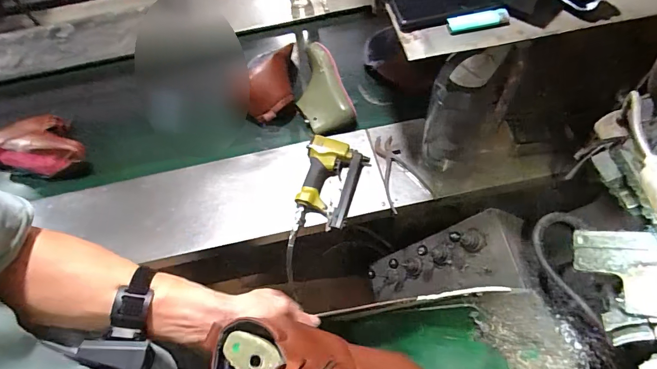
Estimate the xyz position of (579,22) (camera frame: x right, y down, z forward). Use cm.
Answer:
(33.5, -21.6, 50.4)

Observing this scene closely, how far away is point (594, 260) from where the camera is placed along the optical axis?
1.415 feet

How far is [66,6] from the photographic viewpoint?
126.5 centimetres

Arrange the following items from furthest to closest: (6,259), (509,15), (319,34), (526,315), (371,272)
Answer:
(319,34), (371,272), (526,315), (509,15), (6,259)

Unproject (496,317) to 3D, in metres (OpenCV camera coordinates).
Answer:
(0.270, 0.214, 0.607)

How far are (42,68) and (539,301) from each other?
149.0 cm

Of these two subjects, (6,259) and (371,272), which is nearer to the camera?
(6,259)

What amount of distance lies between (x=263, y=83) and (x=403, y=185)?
0.537 m

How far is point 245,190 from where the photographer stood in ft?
2.856

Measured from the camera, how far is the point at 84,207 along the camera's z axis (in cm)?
79.1

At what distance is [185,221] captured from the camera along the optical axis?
80.9 cm

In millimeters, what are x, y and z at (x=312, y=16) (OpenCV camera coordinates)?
(-51, -528, 1182)

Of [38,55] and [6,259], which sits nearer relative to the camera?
[6,259]

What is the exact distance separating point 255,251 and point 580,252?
595mm

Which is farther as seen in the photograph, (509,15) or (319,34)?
(319,34)

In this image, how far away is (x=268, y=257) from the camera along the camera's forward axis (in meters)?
0.833

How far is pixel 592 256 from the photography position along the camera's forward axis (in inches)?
17.07

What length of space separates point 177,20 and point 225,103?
12.71 inches

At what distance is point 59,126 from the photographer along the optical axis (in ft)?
3.109

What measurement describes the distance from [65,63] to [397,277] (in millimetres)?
1234

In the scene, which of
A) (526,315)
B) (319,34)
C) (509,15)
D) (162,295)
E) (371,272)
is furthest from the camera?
(319,34)

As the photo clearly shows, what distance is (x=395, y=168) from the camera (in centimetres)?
88.0

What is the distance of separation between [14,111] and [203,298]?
3.770ft
